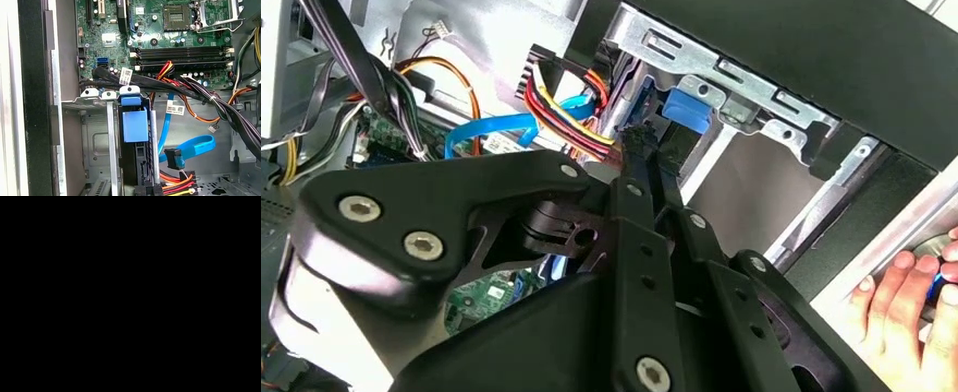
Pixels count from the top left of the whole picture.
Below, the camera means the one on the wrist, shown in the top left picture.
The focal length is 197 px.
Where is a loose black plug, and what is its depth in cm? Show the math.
Location: (173, 158)
Edge pixels: (172, 148), (177, 169)
Size in the image = sqrt((177 - 172)^2 + (169 - 148)^2) = 22 px
Real size ≈ 2.3 cm
Distance = focal length * real size / size in the image = 197 * 2.3 / 22 = 20.6 cm
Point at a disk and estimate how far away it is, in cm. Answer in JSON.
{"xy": [135, 126], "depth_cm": 16.8}
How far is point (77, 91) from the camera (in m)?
0.29
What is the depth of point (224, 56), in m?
0.30
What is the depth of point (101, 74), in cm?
25.4
